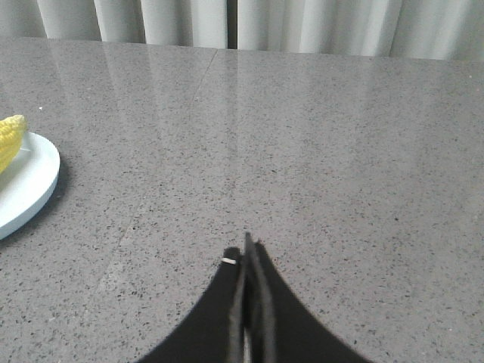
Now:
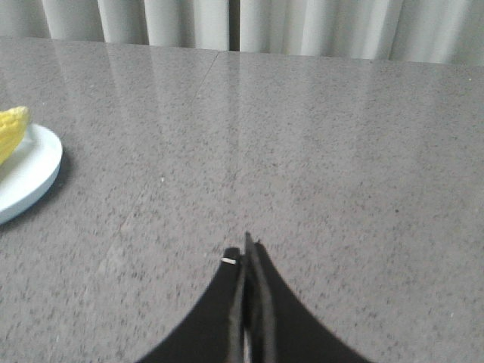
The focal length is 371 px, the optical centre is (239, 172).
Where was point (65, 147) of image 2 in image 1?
[63, 156]
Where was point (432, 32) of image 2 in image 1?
[433, 28]
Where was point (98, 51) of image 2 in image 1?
[95, 51]
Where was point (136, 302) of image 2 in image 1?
[136, 322]
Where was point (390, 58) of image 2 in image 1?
[390, 55]
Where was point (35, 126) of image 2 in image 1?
[32, 134]
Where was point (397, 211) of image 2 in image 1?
[396, 219]
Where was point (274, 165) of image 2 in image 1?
[274, 171]
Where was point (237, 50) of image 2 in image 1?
[235, 48]
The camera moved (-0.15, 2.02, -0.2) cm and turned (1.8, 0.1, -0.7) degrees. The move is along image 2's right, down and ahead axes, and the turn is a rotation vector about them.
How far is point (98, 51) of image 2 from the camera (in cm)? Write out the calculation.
Same point in image 1: (95, 51)
Lens distortion: small
Corrected for the turn = (95, 51) rotated by (-1.8, -0.1, 0.7) degrees = (97, 62)
Parallax in y = 62 − 51 = 11 px
Pixels from centre = 62 − 172 = -110 px
Depth = (focal length × move down − pixels from centre × move ahead) ÷ parallax = (371 × 2.02 − (-110) × (-0.2)) ÷ 11 = (749.42 − 22) ÷ 11 = 727.42 ÷ 11 = 66.1 cm
